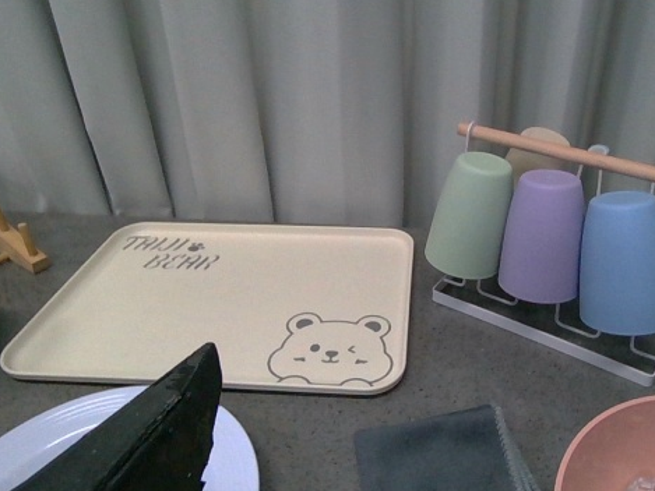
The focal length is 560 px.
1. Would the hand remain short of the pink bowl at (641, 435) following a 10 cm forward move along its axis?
Yes
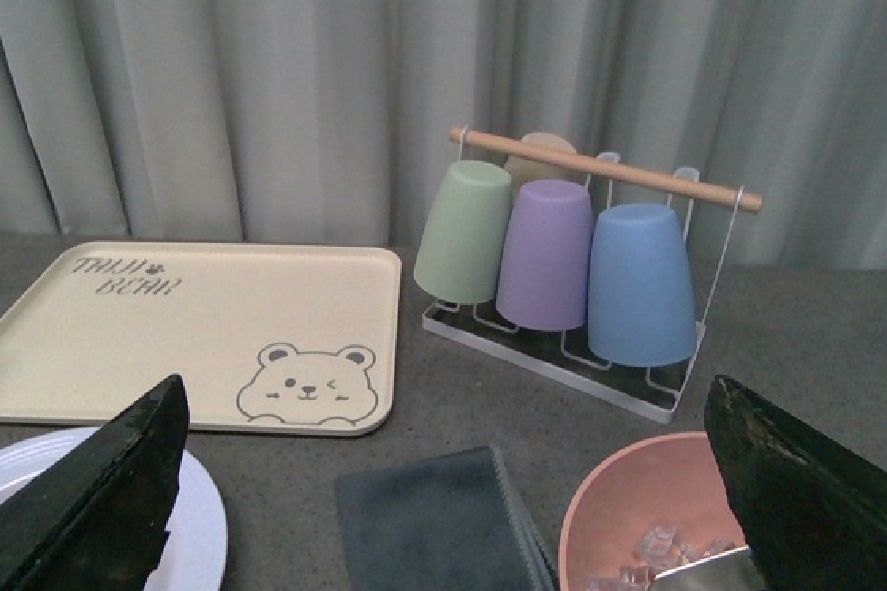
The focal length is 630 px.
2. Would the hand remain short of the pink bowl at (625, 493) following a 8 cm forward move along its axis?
Yes
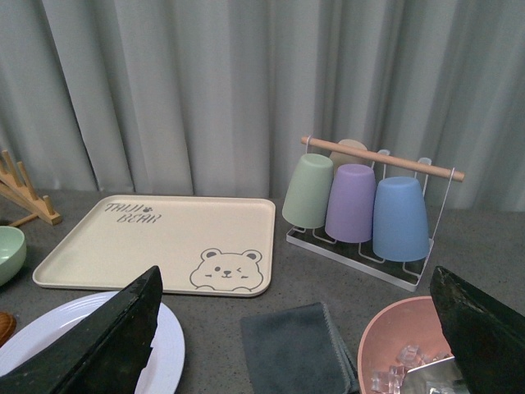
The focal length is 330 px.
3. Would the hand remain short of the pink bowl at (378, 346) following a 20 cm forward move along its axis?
No
